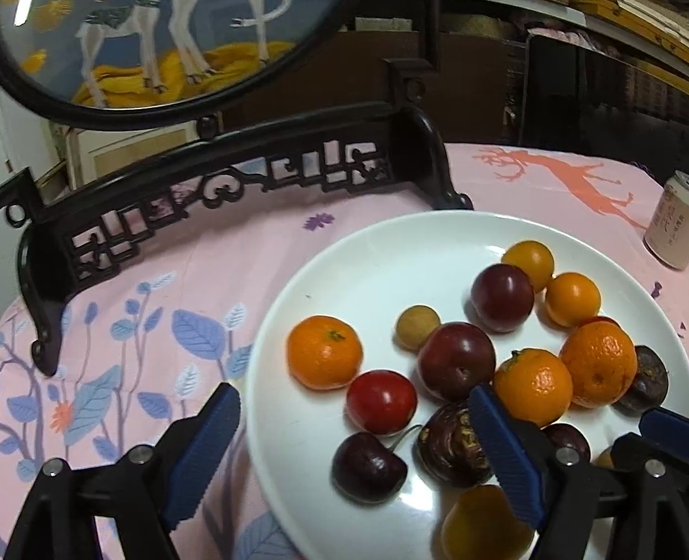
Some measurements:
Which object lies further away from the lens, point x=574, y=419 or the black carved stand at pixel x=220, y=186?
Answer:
The black carved stand at pixel x=220, y=186.
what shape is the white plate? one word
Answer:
Round
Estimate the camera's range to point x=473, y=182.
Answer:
33.9 cm.
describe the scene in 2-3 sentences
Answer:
A white plate holding assorted fruit, including small oranges and dark red and purple ones, sits on a pink tablecloth with leaf and deer prints. Behind it is a black carved stand holding a framed picture with white animal legs on it, and a can is at the right edge. Dark gripper fingers with blue pads reach in from the bottom.
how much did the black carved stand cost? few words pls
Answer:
Can't tell from the photo.
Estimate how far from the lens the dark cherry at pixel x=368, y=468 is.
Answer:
11.6 cm.
